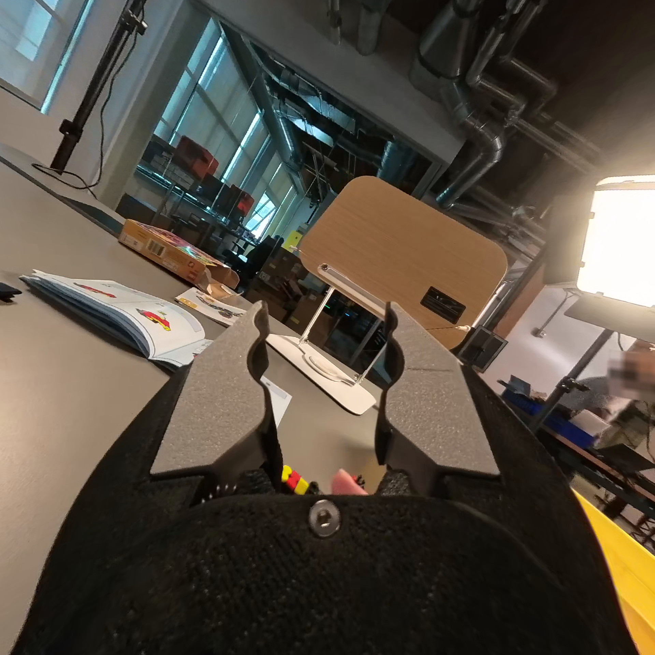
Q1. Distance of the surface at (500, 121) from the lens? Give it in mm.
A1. 2444 mm, roughly.

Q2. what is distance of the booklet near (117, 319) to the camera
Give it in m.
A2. Estimated at 0.248 m.

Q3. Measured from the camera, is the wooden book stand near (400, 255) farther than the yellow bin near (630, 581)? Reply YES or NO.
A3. YES.

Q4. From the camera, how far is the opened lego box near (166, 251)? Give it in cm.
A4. About 49.9 cm.

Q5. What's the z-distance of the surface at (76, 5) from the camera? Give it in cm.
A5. Roughly 229.2 cm from the viewpoint.

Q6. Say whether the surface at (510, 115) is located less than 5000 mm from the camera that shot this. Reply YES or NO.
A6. YES.

